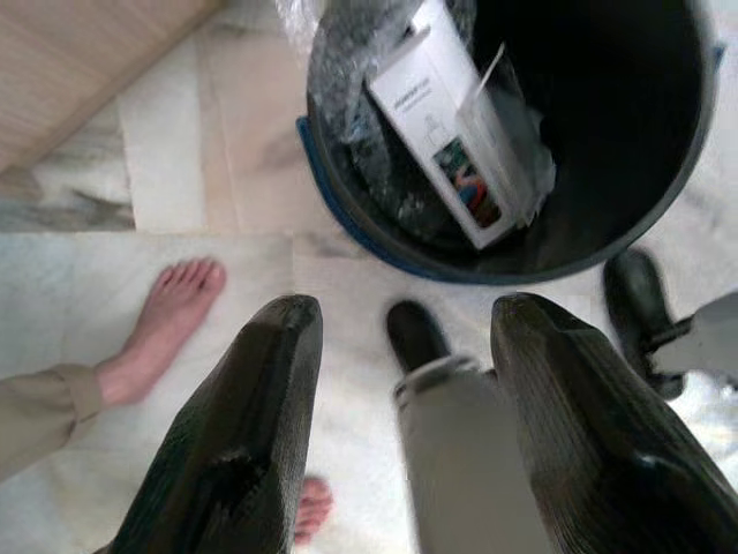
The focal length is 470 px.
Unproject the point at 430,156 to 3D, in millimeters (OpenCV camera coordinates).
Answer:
(61, -121, 488)

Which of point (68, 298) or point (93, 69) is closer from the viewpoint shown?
point (93, 69)

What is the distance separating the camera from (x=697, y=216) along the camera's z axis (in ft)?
2.005

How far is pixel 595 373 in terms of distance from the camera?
66mm

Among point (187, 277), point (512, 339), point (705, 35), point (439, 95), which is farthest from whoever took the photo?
point (187, 277)

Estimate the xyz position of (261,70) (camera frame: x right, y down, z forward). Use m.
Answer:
(-0.158, -0.288, 0.668)

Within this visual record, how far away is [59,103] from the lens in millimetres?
568

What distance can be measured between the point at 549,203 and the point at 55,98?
601 mm

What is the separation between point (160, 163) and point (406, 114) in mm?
416

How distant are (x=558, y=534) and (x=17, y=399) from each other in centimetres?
59.7

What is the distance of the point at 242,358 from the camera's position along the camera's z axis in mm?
70

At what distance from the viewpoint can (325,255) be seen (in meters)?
0.651

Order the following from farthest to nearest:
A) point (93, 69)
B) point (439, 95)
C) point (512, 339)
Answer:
1. point (93, 69)
2. point (439, 95)
3. point (512, 339)

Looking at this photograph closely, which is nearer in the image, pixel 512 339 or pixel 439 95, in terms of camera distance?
pixel 512 339

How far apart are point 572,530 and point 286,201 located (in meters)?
0.628

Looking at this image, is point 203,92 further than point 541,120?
Yes

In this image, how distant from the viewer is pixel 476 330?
631mm

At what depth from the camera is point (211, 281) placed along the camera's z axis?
665 millimetres

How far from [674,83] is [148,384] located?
680mm

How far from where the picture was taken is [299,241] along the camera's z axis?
65.7 centimetres

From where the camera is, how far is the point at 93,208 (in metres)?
0.700

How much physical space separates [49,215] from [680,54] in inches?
31.78

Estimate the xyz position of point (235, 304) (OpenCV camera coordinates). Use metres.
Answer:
(-0.195, 0.044, 0.671)
